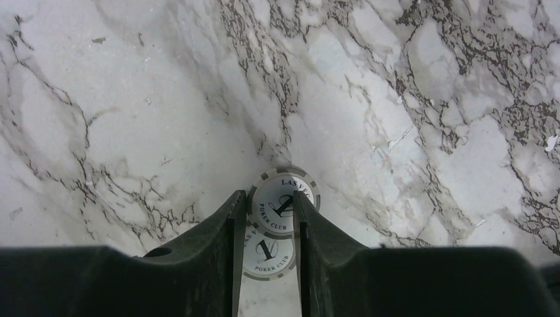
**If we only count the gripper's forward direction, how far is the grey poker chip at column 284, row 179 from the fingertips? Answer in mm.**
8 mm

